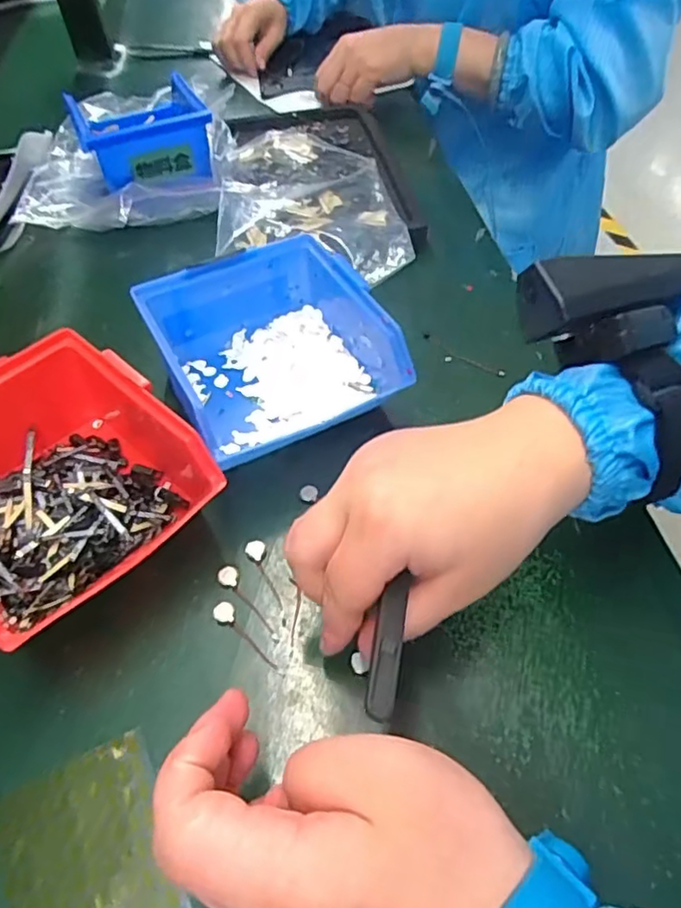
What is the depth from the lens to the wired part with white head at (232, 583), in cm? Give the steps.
Edge pixels: (227, 564), (273, 638)
Physical span across the view ≈ 4.2 cm
Apparent span = √((273 - 227)² + (638 - 564)²) = 87 px
Focal length ≈ 630 px
Depth = focal length · physical span / apparent span = 630 · 4.2 / 87 = 30.4 cm
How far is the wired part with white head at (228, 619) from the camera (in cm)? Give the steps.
Edge pixels: (223, 600), (276, 672)
Physical span across the view ≈ 4.2 cm
Apparent span = √((276 - 223)² + (672 - 600)²) = 89 px
Depth = focal length · physical span / apparent span = 630 · 4.2 / 89 = 29.7 cm
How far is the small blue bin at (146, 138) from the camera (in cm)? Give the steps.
Edge pixels: (78, 142), (212, 118)
Physical span across the view ≈ 12.2 cm
Apparent span = √((212 - 78)² + (142 - 118)²) = 136 px
Depth = focal length · physical span / apparent span = 630 · 12.2 / 136 = 56.5 cm
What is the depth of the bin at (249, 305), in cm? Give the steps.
Edge pixels: (176, 397), (385, 310)
Physical span across the view ≈ 13.7 cm
Apparent span = √((385 - 176)² + (397 - 310)²) = 226 px
Depth = focal length · physical span / apparent span = 630 · 13.7 / 226 = 38.2 cm
